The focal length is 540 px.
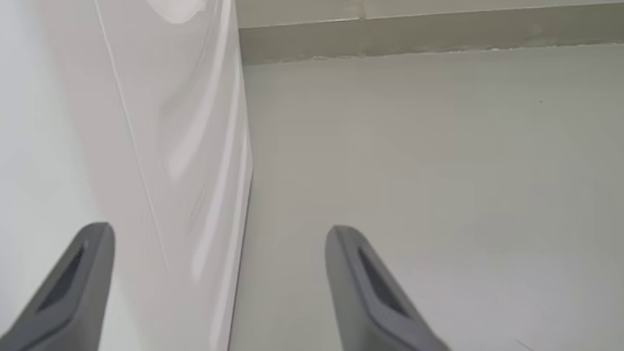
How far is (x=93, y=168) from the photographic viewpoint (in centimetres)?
20.7

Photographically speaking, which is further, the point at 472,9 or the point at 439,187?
the point at 472,9

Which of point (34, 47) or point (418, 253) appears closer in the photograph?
point (34, 47)

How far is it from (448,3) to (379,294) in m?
0.98

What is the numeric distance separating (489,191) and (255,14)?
0.54 m

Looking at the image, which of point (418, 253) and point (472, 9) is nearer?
point (418, 253)

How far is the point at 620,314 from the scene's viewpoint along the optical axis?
546 millimetres

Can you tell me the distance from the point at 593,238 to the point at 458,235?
0.13 m

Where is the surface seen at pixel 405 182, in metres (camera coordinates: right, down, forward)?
(0.112, 0.009, 0.712)

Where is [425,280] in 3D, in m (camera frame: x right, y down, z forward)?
(0.112, 0.108, 0.582)

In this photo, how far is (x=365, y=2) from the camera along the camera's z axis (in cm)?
102.0

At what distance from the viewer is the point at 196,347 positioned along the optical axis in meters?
0.38

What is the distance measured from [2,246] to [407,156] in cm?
59.3

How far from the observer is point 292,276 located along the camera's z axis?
589 mm

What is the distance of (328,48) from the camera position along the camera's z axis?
3.241 ft

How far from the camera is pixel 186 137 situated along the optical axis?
14.46 inches

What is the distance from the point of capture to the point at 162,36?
0.31 metres
